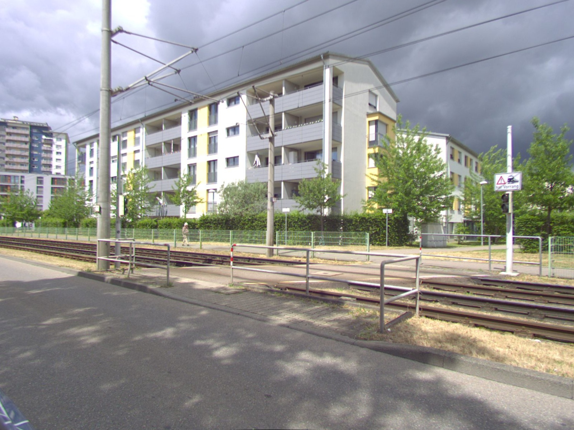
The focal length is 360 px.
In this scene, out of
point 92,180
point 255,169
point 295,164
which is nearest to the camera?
point 295,164

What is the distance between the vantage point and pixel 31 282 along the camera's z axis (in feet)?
29.5

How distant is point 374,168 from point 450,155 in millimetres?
14416

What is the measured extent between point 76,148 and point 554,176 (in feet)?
197

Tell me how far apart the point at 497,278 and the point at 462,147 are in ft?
125

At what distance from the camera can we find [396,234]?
23.8 metres

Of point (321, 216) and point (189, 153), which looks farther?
point (189, 153)

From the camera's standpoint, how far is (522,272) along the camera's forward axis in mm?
10770

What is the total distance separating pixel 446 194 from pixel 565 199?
303 inches

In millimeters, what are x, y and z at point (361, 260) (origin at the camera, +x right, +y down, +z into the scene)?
(2969, 1774, 14391)

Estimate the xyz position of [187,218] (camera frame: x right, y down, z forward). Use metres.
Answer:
(-10.17, 0.35, 36.22)

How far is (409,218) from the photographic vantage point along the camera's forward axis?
78.3 ft

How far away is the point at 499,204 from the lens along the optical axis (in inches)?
1275

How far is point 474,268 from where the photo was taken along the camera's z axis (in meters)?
11.8

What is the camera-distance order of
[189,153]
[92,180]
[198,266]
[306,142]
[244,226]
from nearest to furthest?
[198,266] < [244,226] < [306,142] < [189,153] < [92,180]

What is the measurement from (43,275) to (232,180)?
891 inches

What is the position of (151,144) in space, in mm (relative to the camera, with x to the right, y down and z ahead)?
(-15834, -8045, 41317)

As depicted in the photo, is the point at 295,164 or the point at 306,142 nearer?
the point at 306,142

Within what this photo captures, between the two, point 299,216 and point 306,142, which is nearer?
point 299,216

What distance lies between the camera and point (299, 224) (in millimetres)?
22381

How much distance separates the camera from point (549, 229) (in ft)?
58.4

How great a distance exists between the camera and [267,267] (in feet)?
39.1

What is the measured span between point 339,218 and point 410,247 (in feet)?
18.4
